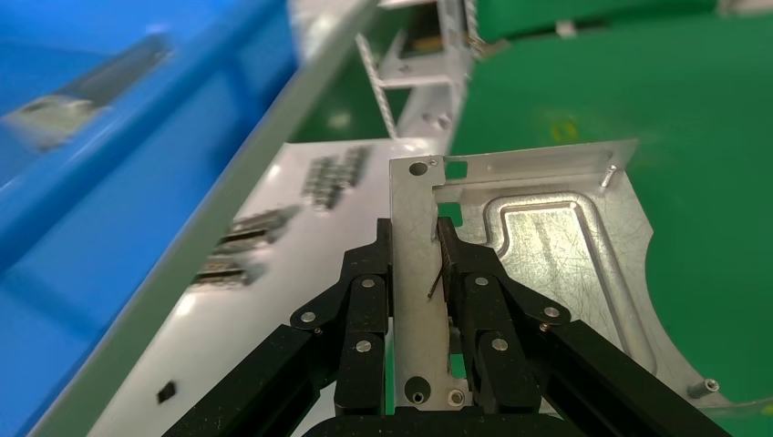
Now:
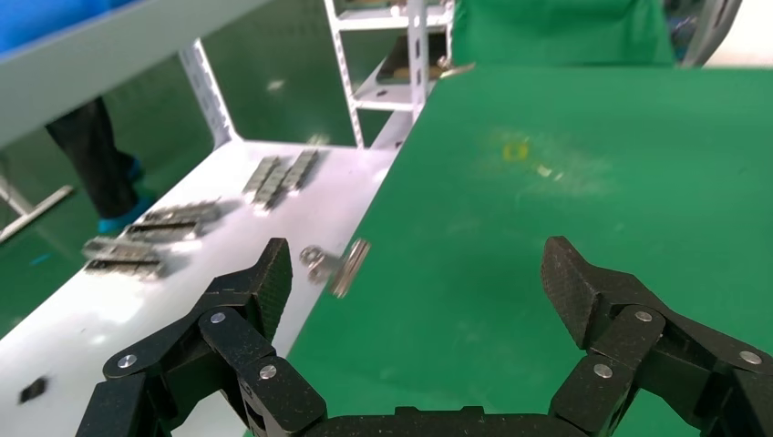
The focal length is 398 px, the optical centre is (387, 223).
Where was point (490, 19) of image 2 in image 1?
out of view
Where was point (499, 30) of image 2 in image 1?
out of view
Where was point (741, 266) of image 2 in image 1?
out of view
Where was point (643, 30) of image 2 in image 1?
out of view
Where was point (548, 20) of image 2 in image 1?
out of view
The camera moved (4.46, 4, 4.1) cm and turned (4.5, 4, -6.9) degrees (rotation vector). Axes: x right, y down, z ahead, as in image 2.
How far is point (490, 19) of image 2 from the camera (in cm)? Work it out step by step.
In image 1: out of view, so can't triangulate
Depth by eye ≈ 121.0 cm
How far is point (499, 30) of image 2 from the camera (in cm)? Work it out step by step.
In image 1: out of view, so can't triangulate
Depth by eye ≈ 122.9 cm
